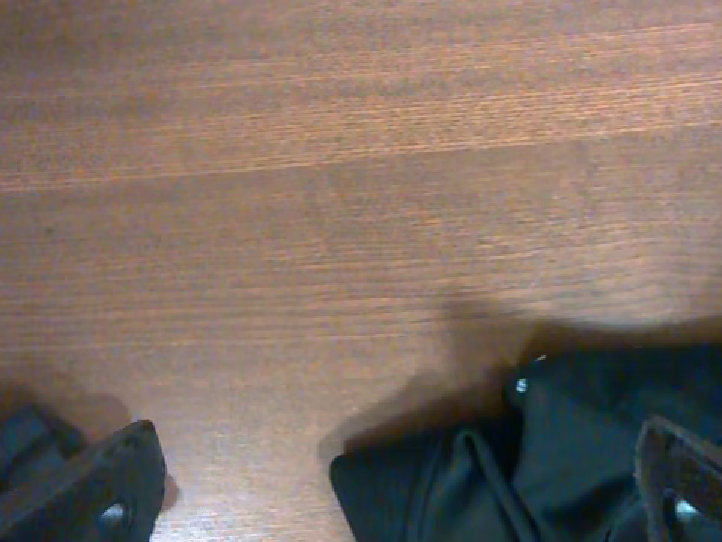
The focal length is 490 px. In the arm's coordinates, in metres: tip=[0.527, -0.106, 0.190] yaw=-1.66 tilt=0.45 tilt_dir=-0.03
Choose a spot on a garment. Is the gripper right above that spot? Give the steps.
Garment: pixel (516, 476)
Spot straight below the gripper: (410, 326)
Error right in the image ≈ 0.058 m
Error up in the image ≈ -0.076 m
Image right, in the arm's axes = (cos(yaw), sin(yaw)) = (cos(-1.66), sin(-1.66)) = (-0.089, -0.996)
Image up, in the arm's axes = (-sin(yaw), cos(yaw)) = (0.996, -0.089)
Move = error right × image right + error up × image up = 0.058 × (-0.089, -0.996) + (-0.076) × (0.996, -0.089) = (-0.081, -0.051) m
Goal = tip + move = (0.527, -0.106) + (-0.081, -0.051) = (0.446, -0.157) m
Distance to move = √((-0.081)² + (-0.051)²) = 0.096 m
Lined up (within 0.02 m)? 0.096 ≥ 0.02, so no
